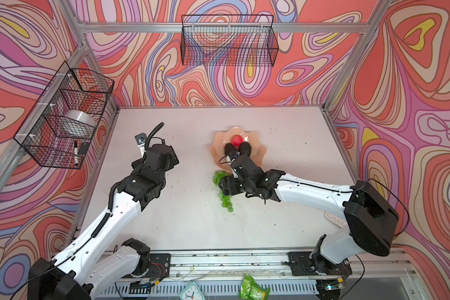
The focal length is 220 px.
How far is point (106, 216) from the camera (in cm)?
47.4
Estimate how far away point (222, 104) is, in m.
1.279
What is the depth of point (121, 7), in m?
0.872
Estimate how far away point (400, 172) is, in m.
0.784
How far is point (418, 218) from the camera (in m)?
0.726
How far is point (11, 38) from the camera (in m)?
0.623
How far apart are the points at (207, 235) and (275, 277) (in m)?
0.264
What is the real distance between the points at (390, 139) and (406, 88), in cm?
19.1
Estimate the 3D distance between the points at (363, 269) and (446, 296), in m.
0.229
